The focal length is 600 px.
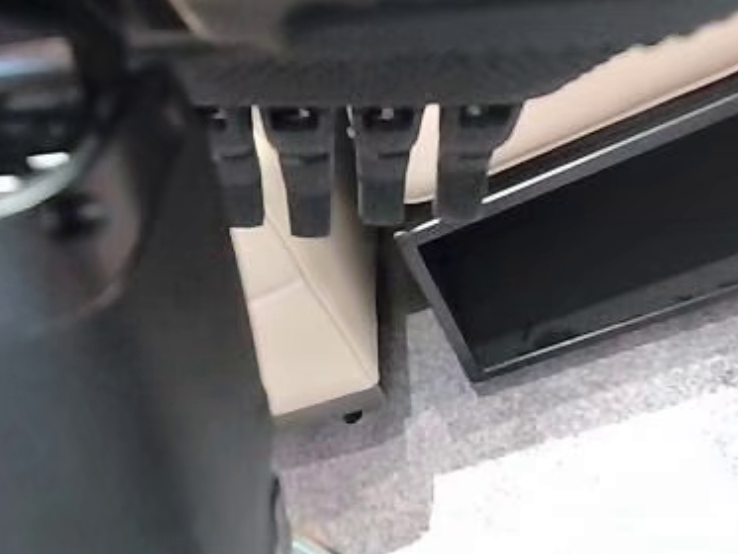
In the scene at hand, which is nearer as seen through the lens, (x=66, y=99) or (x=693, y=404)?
(x=66, y=99)

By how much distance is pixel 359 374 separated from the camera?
0.536 m

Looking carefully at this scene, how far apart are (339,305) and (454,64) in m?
0.454

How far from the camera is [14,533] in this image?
0.053 metres

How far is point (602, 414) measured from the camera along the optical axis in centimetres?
53.8

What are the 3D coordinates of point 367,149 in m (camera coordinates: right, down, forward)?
(-0.001, -0.029, 0.136)

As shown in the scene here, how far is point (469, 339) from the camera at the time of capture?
58.0 centimetres

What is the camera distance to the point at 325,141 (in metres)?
0.123

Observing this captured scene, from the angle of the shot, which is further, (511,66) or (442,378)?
(442,378)

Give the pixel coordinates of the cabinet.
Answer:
[685,230]

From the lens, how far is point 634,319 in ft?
1.829

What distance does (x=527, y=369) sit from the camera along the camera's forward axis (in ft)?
1.988

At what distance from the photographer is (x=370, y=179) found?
5.79 inches

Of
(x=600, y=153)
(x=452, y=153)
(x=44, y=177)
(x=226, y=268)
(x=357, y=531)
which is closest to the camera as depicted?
(x=44, y=177)

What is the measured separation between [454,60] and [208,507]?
5.2 centimetres

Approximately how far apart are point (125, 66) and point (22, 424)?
32 millimetres

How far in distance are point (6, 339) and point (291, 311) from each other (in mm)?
449

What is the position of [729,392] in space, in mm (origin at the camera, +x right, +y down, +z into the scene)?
(287, 92, 502)
